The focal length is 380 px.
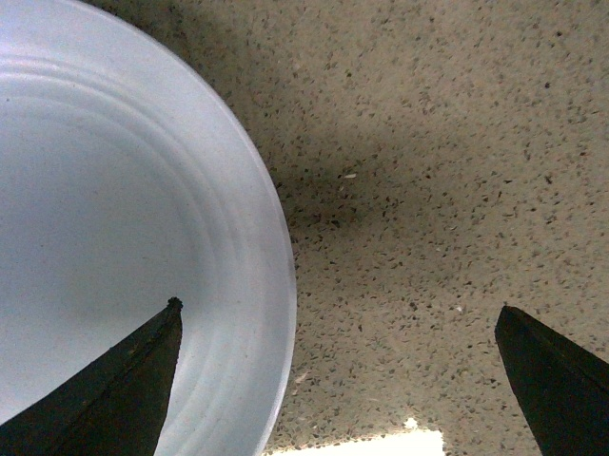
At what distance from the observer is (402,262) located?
164mm

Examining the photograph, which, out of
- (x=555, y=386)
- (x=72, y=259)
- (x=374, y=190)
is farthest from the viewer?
(x=374, y=190)

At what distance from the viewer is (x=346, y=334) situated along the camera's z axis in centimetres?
15.9

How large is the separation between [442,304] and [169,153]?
0.426 feet

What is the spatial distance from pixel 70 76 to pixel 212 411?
0.455 ft

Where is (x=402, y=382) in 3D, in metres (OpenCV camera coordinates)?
(0.042, 0.064, 0.160)

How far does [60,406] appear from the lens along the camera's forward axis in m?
0.063

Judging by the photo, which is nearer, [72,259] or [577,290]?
[72,259]

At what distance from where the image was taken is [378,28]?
0.171 metres

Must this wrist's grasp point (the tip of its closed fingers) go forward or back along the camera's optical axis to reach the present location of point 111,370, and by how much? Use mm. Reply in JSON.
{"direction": "back", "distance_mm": 29}

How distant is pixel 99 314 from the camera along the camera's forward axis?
0.471 ft

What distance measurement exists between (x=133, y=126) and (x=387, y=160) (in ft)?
0.345

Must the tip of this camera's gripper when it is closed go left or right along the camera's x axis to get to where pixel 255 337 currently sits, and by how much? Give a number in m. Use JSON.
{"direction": "left", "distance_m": 0.026}

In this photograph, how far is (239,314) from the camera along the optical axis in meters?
0.147

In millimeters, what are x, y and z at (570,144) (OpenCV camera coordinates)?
(124, -41, 175)

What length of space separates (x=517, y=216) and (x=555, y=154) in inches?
1.40

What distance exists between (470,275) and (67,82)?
0.597 ft

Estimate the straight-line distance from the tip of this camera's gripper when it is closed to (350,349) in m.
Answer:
0.065

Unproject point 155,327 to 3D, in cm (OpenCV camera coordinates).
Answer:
(-3.4, 2.2, 8.6)

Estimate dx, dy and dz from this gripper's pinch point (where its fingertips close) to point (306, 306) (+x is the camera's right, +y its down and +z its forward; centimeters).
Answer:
(-0.7, 0.8, 5.8)

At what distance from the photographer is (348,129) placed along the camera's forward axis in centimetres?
16.6

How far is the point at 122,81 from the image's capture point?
14.2cm

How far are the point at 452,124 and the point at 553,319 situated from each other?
9.9cm

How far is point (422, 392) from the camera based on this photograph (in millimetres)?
161

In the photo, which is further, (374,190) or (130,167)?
(374,190)

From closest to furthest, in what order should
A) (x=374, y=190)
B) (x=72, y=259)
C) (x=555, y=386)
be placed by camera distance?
(x=555, y=386) < (x=72, y=259) < (x=374, y=190)
